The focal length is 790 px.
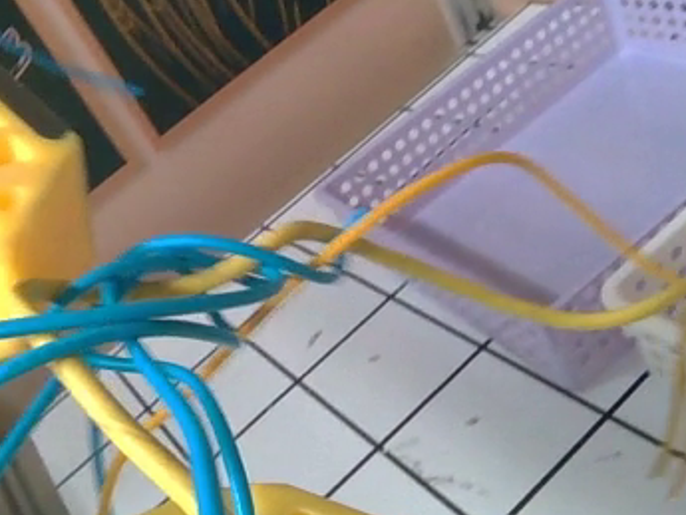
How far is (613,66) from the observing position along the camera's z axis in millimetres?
736

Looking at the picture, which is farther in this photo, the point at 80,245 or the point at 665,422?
the point at 665,422

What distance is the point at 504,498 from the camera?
46.8 centimetres

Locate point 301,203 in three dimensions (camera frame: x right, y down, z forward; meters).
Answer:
(-0.044, -0.055, 0.801)

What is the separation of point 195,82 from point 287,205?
158 mm

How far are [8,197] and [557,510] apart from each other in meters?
0.41

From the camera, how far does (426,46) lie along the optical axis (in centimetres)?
95.1

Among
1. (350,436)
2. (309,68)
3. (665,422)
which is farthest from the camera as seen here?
(309,68)

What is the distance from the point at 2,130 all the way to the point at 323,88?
78.1 centimetres

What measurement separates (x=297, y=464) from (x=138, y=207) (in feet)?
1.18

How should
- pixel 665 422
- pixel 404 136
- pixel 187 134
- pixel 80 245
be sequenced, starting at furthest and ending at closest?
pixel 187 134 > pixel 404 136 > pixel 665 422 > pixel 80 245

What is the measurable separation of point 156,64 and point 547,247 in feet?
1.35

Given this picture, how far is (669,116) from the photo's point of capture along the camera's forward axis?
655 millimetres

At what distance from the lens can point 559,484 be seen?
1.513 feet

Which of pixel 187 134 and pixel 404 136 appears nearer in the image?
pixel 404 136

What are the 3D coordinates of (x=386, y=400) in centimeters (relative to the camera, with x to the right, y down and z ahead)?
(2.8, 9.9, 55.5)

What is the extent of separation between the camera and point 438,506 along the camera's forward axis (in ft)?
1.57

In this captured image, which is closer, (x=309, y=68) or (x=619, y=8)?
(x=619, y=8)

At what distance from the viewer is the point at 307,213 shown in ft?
2.56

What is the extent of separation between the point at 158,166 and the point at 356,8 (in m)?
0.29

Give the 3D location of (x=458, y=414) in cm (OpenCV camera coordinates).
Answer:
(7.2, 10.1, 52.4)

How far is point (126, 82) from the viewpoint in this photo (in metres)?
0.74

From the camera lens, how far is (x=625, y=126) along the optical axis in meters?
0.67
